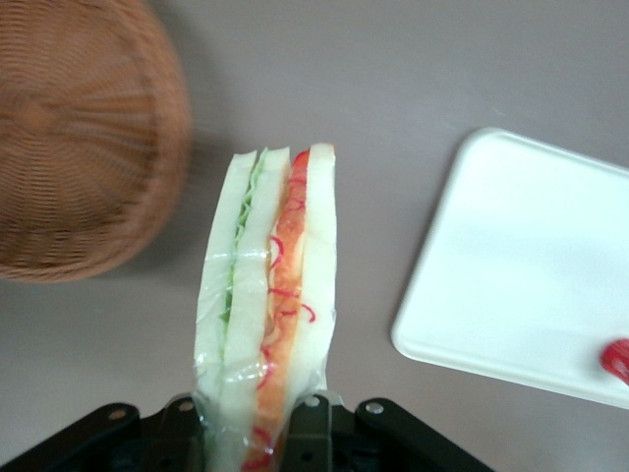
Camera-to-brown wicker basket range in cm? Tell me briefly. 35 centimeters, roughly.
